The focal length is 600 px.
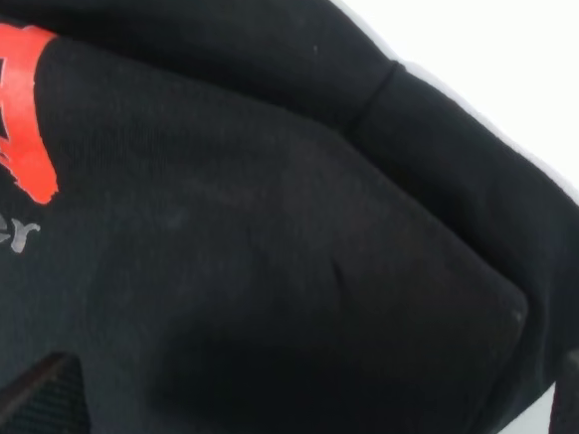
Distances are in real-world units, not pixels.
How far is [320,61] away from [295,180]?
0.030 metres

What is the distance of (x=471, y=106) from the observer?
0.144 metres

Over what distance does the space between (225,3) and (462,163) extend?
0.227 feet

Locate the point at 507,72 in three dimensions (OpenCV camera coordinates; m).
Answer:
(0.051, -0.034, 0.141)

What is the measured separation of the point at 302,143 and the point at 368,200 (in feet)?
0.066

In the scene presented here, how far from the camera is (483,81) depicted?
142mm

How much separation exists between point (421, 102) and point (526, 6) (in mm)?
31

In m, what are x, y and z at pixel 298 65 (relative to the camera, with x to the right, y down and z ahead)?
(0.002, -0.037, 0.146)

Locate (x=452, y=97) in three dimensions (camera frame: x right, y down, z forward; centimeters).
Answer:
(3.9, -2.9, 14.5)

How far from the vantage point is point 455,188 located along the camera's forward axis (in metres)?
0.149

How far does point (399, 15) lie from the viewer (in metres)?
0.142

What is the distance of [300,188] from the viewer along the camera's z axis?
0.140 meters

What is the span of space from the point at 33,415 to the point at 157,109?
6.9 cm

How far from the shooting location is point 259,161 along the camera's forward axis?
140mm

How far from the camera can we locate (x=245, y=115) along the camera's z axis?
0.137 metres

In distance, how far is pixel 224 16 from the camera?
145mm

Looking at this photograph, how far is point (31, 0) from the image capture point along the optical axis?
0.494 ft

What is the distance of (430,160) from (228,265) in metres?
0.056
